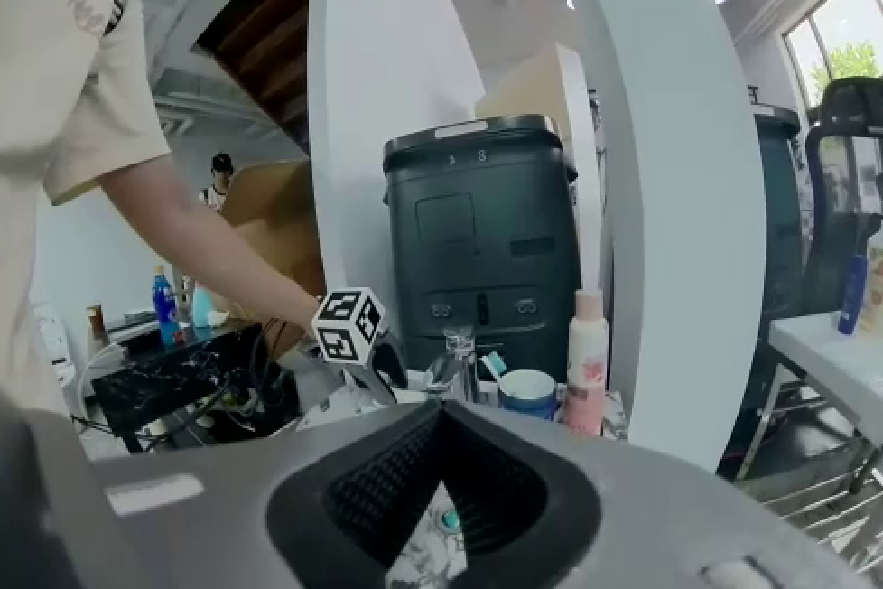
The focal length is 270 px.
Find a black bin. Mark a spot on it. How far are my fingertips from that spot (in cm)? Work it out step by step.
Where the fingertips would meet: pixel (425, 400), depth ≈ 10.7 cm
Black bin: pixel (477, 250), depth ≈ 69.2 cm
Forward = object depth − fingertip depth = 69.2 − 10.7 = 58.5 cm
Right of the fingertips ≈ 9.6 cm
Down from the fingertips ≈ -10.9 cm
Distance = √(forward² + right² + down²) = √(58.5² + 9.6² + (-10.9)²) = 60.3 cm
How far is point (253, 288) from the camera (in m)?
0.335
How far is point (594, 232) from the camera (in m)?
1.498
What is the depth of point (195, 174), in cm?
232.7
